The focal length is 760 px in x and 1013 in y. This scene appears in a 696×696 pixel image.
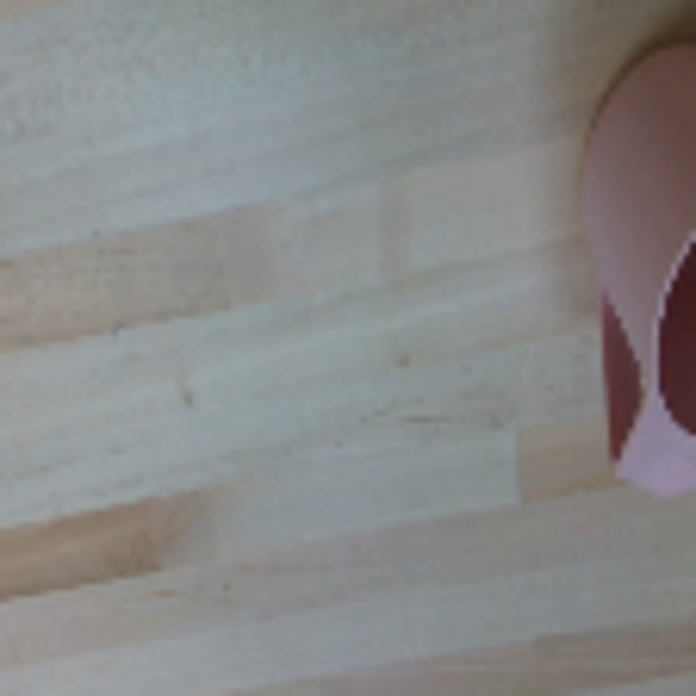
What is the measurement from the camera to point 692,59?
0.291 m

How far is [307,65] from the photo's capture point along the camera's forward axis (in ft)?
1.018

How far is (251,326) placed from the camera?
0.355m

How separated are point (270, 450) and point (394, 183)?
12.1cm

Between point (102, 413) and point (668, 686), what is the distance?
343 mm

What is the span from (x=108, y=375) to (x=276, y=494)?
0.307ft

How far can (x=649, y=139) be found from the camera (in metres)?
0.278

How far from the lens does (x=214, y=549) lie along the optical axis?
409 mm

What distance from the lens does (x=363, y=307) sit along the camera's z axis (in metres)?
0.351

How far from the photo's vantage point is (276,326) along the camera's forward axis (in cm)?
35.5

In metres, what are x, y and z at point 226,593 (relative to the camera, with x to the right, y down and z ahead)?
(-0.066, 0.101, 0.422)

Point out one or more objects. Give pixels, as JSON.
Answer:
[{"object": "pink cup", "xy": [686, 276]}]

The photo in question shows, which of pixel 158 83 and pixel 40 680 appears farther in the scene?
pixel 40 680

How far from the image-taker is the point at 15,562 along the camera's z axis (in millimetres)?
410

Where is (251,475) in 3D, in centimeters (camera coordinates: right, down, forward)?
(-4.9, 4.8, 38.9)

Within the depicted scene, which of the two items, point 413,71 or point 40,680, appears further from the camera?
point 40,680

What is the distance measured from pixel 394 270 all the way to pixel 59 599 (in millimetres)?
233
